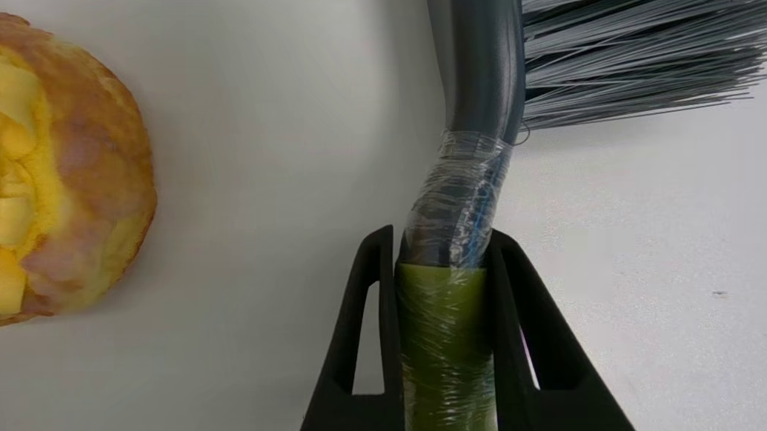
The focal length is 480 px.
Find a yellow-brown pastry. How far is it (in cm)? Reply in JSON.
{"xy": [20, 170], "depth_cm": 10.5}
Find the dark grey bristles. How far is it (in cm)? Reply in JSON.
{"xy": [635, 54], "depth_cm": 11.6}
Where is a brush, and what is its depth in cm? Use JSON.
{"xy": [449, 362], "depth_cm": 10.3}
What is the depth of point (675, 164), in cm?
15.0
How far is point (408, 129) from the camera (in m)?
0.143
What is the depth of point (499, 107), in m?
0.105
